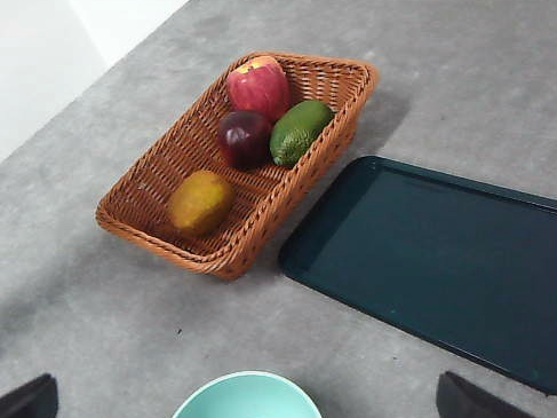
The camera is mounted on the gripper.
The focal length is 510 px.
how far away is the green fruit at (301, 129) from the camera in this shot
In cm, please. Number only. 51.3
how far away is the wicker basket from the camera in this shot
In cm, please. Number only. 56.9
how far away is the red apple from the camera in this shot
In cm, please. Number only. 55.9
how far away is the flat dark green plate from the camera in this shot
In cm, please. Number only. 42.9
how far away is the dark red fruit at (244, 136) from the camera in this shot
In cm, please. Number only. 53.0
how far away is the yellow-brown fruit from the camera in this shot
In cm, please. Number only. 50.4
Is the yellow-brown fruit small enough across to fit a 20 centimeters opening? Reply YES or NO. YES
